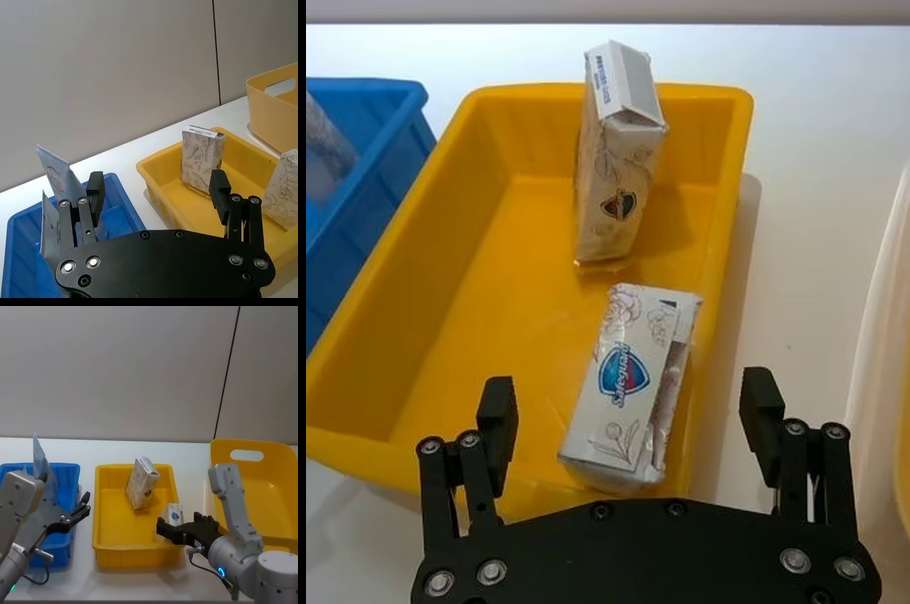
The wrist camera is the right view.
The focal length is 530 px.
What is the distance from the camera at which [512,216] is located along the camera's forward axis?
14.91 inches

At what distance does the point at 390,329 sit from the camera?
0.296m

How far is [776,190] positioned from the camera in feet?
1.160

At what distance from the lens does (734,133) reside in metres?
0.283

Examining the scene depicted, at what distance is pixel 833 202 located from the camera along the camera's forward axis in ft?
1.116

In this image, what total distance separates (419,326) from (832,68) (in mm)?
359

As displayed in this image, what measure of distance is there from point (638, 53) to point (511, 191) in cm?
15.1

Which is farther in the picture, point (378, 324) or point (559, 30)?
point (559, 30)

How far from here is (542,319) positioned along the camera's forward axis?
0.323 meters

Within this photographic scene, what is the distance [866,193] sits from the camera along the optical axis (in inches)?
13.39

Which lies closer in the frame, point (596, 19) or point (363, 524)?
point (363, 524)

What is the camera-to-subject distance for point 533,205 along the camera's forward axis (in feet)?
1.251

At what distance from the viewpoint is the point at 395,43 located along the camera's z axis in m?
0.535

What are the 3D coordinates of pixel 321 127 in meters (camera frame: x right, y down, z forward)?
(-0.182, -0.111, 0.337)

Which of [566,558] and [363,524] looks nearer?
[566,558]

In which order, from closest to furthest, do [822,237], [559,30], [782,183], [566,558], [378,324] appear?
[566,558], [378,324], [822,237], [782,183], [559,30]

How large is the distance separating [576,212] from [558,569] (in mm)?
244

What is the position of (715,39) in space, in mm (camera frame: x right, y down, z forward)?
(91, -223, 453)

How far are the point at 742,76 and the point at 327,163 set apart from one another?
1.027ft

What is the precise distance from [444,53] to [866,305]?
17.40 inches

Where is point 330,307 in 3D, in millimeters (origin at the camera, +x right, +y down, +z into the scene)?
(-163, 3, 311)

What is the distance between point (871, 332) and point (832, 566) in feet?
0.676

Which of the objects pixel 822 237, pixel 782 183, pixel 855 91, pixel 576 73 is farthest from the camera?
pixel 576 73
